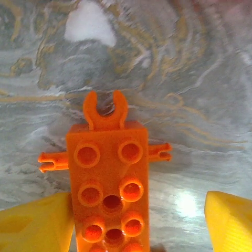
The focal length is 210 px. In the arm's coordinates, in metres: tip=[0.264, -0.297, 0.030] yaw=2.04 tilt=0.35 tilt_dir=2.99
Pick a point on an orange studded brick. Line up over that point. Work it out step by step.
Orange studded brick: pixel (108, 184)
Going straight down, the gripper lands at: (139, 203)
Gap right in the image ~ -0.013 m
Gap up in the image ~ 0.013 m
Image right, in the arm's axes = (cos(yaw), sin(yaw)) = (cos(2.04), sin(2.04)) = (-0.452, 0.892)
Image up, in the arm's axes = (-sin(yaw), cos(yaw)) = (-0.892, -0.452)
Move = gap right * image right + gap up * image up = -0.013 * (-0.452, 0.892) + 0.013 * (-0.892, -0.452) = (-0.006, -0.017) m
Goal = tip + move = (0.264, -0.297) + (-0.006, -0.017) = (0.258, -0.314) m
Distance to move = sqrt((-0.006)**2 + (-0.017)**2) = 0.018 m
Lined up to begin with (within 0.02 m)? 0.018 < 0.02, so yes
